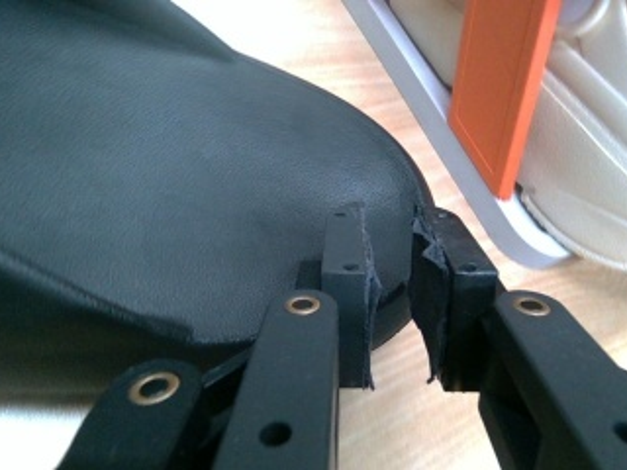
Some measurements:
estimated depth of the surface at (541,304): 7.1 cm.
farther of the surface at (486,63) and the black sandal at pixel (128,177): The surface at (486,63).
the surface at (34,106) camera range: 10.8 cm.
lens-to-surface at (394,232) distance: 13.0 cm.
the surface at (365,143) z distance from camera: 15.6 cm.
the surface at (457,91) camera distance: 15.5 cm.
3D dist the black sandal at pixel (128,177) to the surface at (541,304): 9.7 cm.
the surface at (16,81) depth: 10.9 cm.
